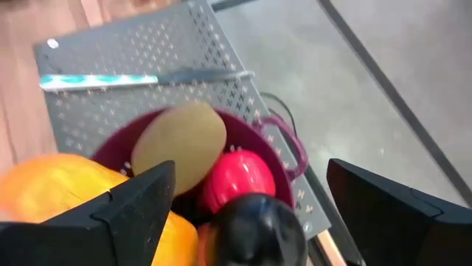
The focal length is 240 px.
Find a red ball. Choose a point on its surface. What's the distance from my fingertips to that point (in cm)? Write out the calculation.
Where the fingertips would meet: at (257, 172), depth ≈ 10.9 cm
Red ball: at (240, 176), depth ≈ 16.1 cm
Forward = object depth - fingertip depth = 16.1 - 10.9 = 5.2 cm
Right of the fingertips ≈ -0.7 cm
Down from the fingertips ≈ 1.2 cm
Total distance = sqrt(forward^2 + right^2 + down^2) = sqrt(5.2^2 + (-0.7)^2 + 1.2^2) = 5.4 cm
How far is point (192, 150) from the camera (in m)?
0.155
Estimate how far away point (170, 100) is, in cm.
26.4
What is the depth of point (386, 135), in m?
1.350
